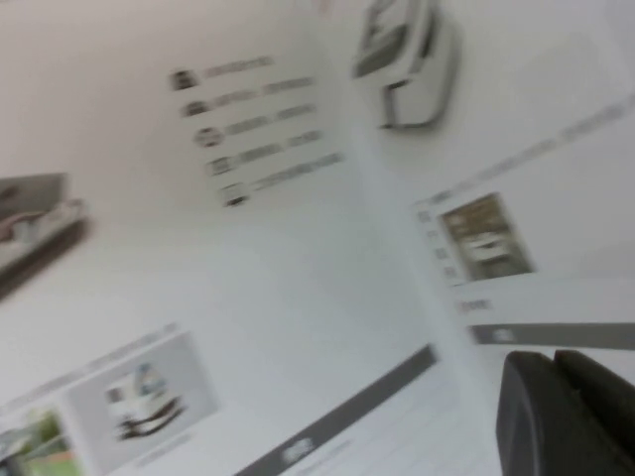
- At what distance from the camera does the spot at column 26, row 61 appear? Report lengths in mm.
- Roughly 189 millimeters from the viewpoint.
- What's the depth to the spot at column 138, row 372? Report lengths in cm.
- Maybe 17.9 centimeters.
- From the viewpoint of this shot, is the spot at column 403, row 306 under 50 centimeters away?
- Yes
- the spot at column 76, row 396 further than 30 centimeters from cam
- No
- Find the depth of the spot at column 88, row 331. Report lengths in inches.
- Approximately 6.9 inches.
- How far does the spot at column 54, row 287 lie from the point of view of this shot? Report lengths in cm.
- I'd say 17.6 centimeters.
